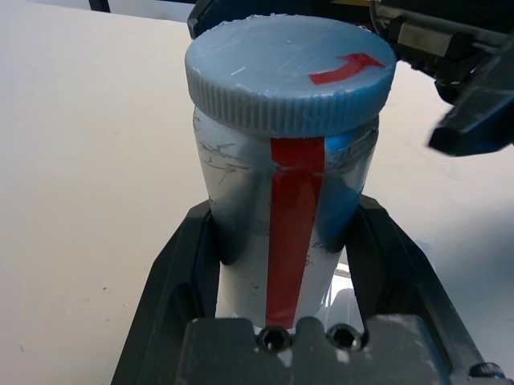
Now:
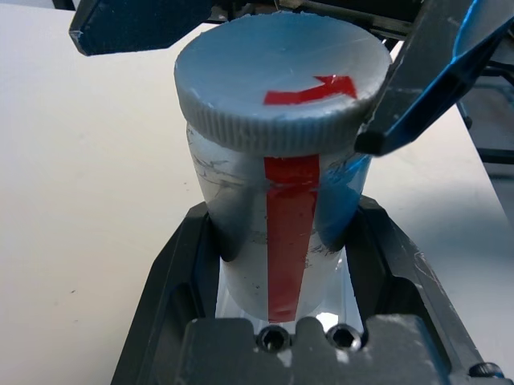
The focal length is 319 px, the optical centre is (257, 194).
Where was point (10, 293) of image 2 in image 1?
[34, 285]
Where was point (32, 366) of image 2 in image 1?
[53, 361]
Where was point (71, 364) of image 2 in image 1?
[91, 363]
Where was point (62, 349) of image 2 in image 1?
[83, 346]
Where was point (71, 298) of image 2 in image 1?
[94, 295]
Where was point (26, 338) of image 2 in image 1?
[48, 332]
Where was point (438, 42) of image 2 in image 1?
out of view
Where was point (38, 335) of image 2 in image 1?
[60, 330]
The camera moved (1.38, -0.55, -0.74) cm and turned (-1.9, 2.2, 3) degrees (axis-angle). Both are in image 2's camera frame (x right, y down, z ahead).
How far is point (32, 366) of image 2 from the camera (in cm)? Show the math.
Same point in image 1: (53, 361)
Lens distortion: small
Corrected for the turn = (53, 361) rotated by (1.9, -2.2, -3) degrees = (48, 362)
Parallax in x = 48 - 32 = 16 px
Pixels from centre = 48 - 257 = -209 px
Depth = (focal length * move right - pixels from centre * move ahead) / parallax = (319 * 1.38 - (-209) * (-0.74)) / 16 = (440.22 - 154.66) / 16 = 285.56 / 16 = 17.8 cm
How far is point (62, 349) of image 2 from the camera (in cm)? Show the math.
Same point in image 1: (83, 346)
Lens distortion: small
Corrected for the turn = (83, 346) rotated by (1.9, -2.2, -3) degrees = (78, 346)
Parallax in x = 78 - 62 = 16 px
Pixels from centre = 78 - 257 = -179 px
Depth = (focal length * move right - pixels from centre * move ahead) / parallax = (319 * 1.38 - (-179) * (-0.74)) / 16 = (440.22 - 132.46) / 16 = 307.76 / 16 = 19.2 cm
